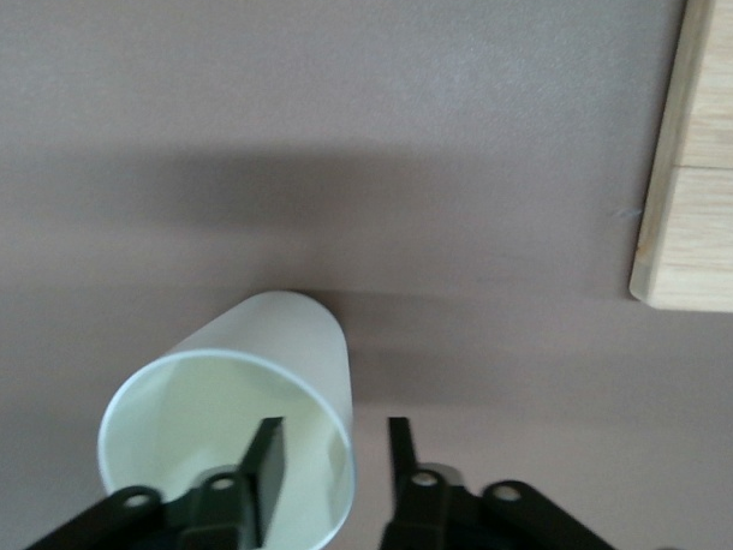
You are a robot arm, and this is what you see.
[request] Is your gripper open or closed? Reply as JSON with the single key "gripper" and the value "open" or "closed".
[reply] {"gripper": "open"}
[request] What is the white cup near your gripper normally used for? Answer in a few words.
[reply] Holding drinks
[request] How far back from the lens is the spot at pixel <440, 482>? I need it in inches. Answer in JSON.
[reply] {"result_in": 4.6}
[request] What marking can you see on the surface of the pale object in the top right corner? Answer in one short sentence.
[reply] It has a light wood grain with a thin line running across it.
[request] What's the depth to the cup at <238, 414>? I need it in inches. Answer in JSON.
[reply] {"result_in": 7.5}
[request] From where the camera sits, does the spot at pixel <252, 239> lie nearer than the spot at pixel <394, 7>? Answer in JSON.
[reply] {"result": false}
